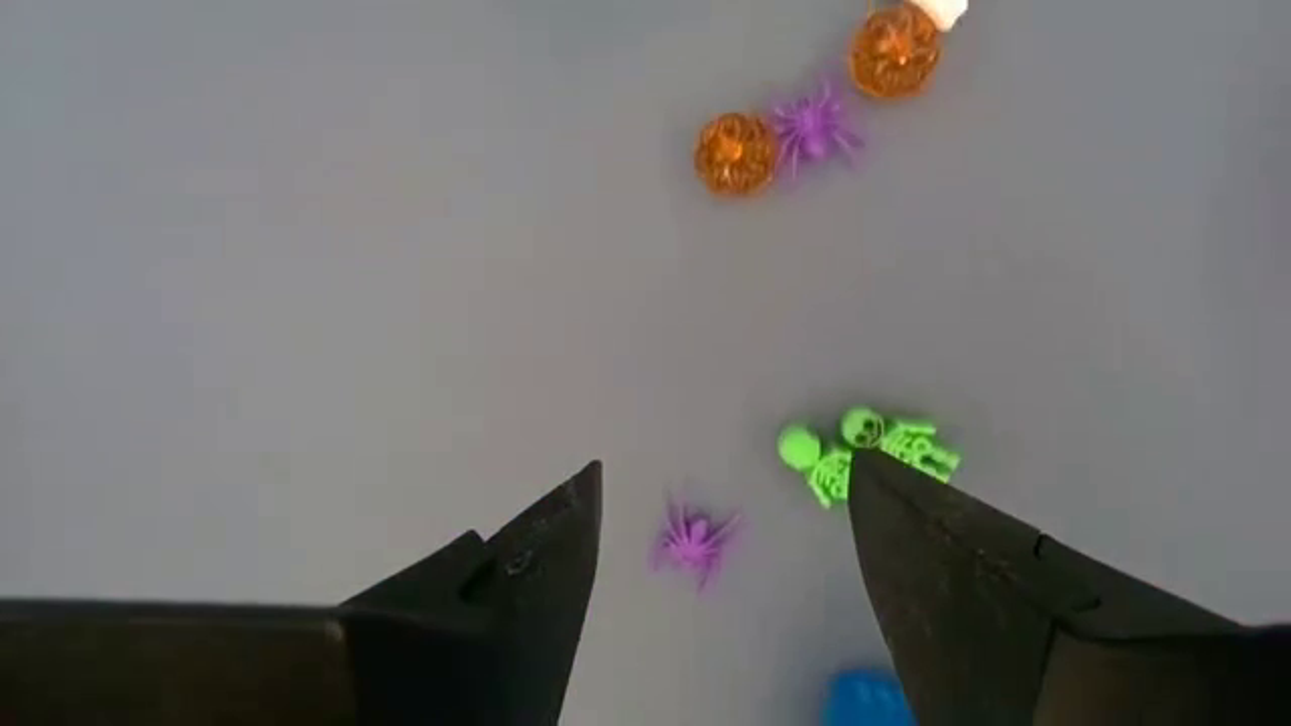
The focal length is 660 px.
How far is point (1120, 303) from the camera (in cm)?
18.7
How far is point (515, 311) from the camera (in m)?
0.208
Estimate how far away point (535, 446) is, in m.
0.215
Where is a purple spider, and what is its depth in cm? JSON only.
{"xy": [694, 539], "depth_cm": 21.1}
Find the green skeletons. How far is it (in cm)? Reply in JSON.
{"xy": [862, 424], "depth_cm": 19.2}
